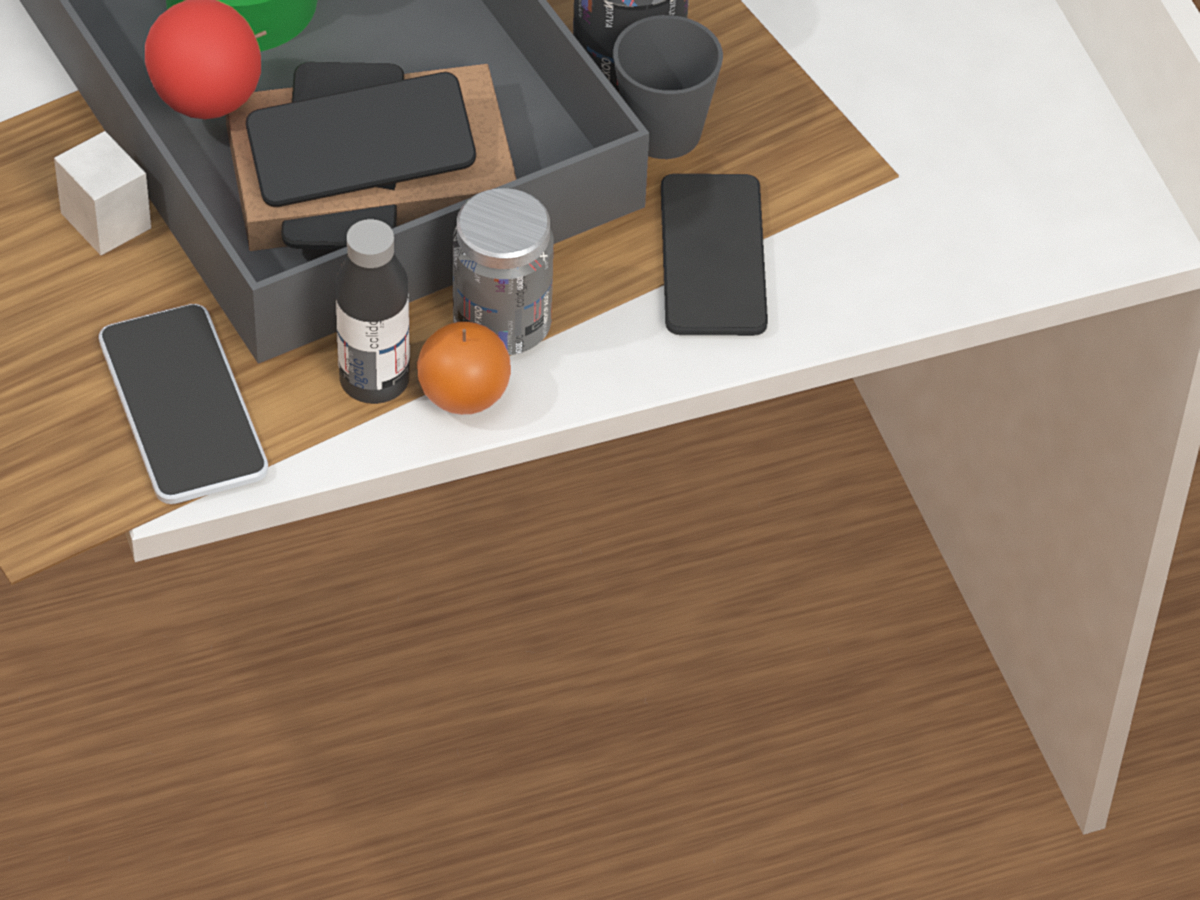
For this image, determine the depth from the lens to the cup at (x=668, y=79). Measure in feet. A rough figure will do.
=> 9 ft
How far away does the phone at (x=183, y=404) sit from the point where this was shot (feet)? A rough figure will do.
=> 8 ft
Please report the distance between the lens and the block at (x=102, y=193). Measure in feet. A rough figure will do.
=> 8 ft
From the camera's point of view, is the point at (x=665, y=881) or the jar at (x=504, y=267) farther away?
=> The point at (x=665, y=881)
